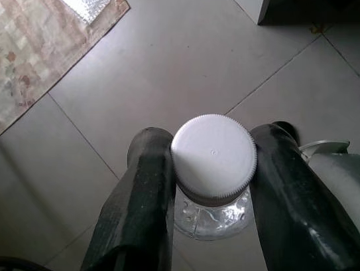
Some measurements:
estimated depth of the white ribbed cap @ (214,156): 8.1 centimetres
the patterned rug @ (24,55) depth (from camera): 70.9 centimetres
distance from camera to the spot at pixel (284,166): 6.8 centimetres
the tiled floor @ (176,55) depth estimate: 62.8 centimetres
deeper object, the spot at pixel (207,161) vs the spot at pixel (74,92): the spot at pixel (74,92)
distance from the spot at pixel (56,50) to the tiled floor @ (176,55): 30.9 centimetres
the spot at pixel (302,136) camera depth: 59.9 centimetres
distance from camera to the spot at pixel (150,15): 62.4 centimetres
